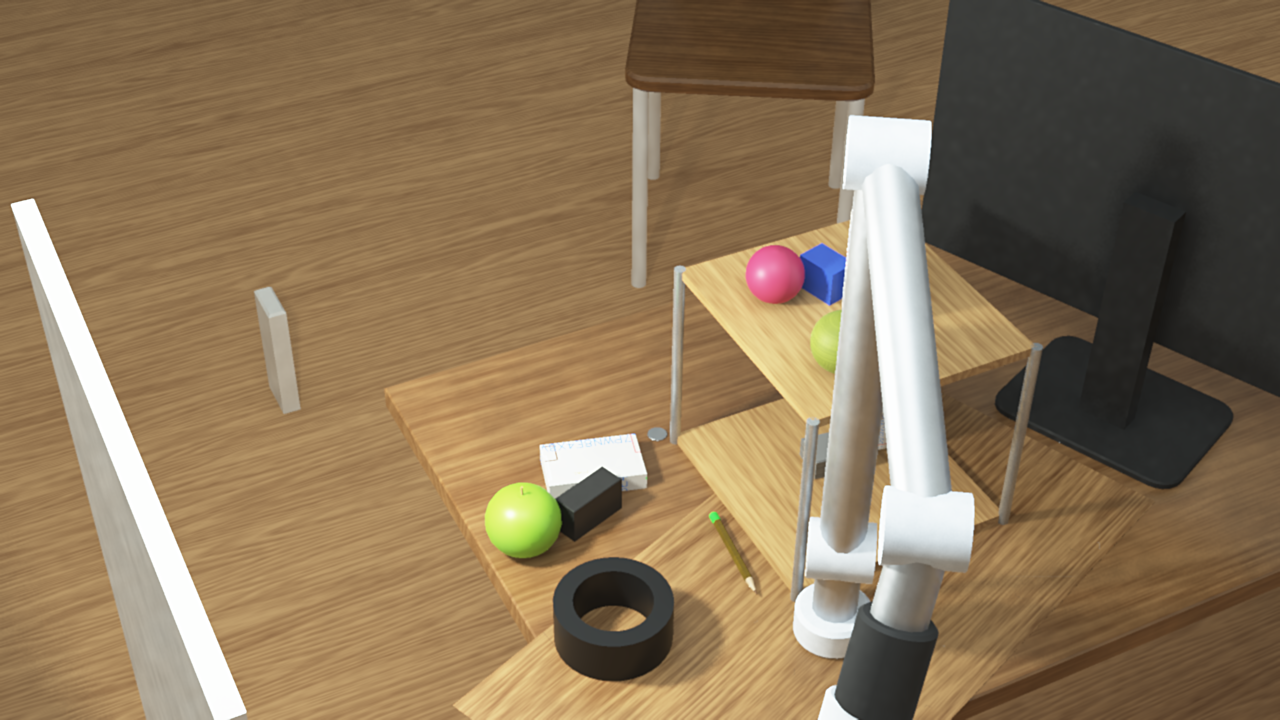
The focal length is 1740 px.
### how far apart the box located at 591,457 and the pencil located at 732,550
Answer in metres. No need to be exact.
Approximately 0.2 m.

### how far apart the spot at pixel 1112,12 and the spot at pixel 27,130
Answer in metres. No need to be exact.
Approximately 2.5 m.

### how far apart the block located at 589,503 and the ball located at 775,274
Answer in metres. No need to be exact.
Approximately 0.3 m.

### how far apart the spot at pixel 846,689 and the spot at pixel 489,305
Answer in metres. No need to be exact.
Approximately 2.1 m.

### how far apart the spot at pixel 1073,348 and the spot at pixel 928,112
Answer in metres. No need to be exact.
Approximately 1.9 m.

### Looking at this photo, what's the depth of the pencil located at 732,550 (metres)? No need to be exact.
Around 1.7 m.

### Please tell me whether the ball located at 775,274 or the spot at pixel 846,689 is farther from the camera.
The ball located at 775,274, it's more distant.

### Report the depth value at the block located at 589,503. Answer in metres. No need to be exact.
Estimated at 1.7 m.

